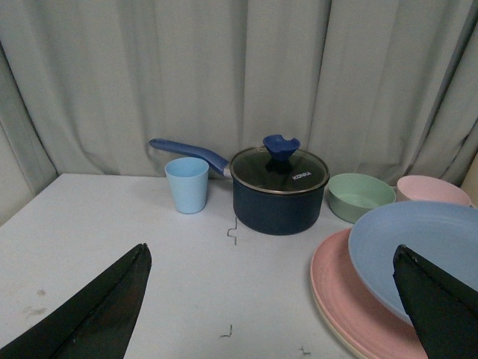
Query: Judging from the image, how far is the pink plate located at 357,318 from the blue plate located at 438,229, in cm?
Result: Straight line: 19.5 cm.
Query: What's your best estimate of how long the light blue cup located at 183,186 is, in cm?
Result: I'd guess 10.3 cm.
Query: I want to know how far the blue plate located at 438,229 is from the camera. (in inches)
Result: The blue plate located at 438,229 sits about 17.2 in away.
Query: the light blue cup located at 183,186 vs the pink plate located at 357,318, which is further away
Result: I think the light blue cup.
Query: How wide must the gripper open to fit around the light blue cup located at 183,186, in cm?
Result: Around 6.3 cm across.
